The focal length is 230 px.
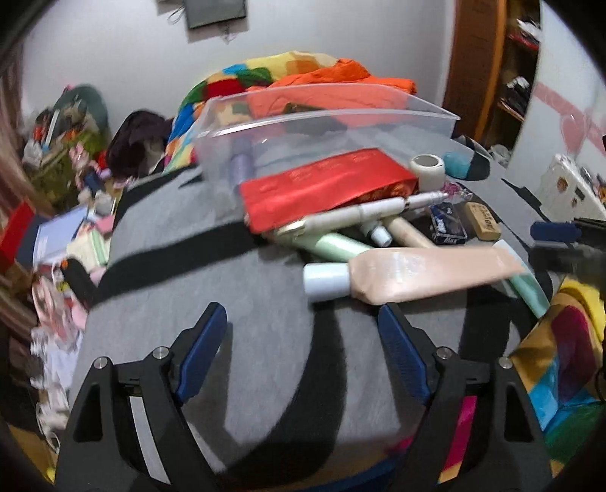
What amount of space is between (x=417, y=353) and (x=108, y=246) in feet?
2.293

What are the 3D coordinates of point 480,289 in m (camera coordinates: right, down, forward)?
(0.121, 0.031, 0.123)

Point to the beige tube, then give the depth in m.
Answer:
(428, 278), 0.110 m

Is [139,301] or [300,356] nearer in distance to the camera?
[300,356]

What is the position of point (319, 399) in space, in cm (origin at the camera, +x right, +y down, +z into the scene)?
(0.8, 7.3, 9.2)

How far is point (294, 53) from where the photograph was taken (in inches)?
28.06

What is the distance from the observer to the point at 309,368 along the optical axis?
103 mm

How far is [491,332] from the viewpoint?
101mm

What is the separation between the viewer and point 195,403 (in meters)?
0.089

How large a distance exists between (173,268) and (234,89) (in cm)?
77.5

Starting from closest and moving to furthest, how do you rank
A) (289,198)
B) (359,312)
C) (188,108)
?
(359,312) < (289,198) < (188,108)

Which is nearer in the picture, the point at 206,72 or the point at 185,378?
the point at 185,378

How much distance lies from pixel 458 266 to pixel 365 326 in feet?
0.206

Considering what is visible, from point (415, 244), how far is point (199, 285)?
0.145m

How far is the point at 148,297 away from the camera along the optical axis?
13.2 cm

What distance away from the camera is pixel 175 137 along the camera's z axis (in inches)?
25.03

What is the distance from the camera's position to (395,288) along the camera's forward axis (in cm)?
11.1

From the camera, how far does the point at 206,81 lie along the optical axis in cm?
66.0
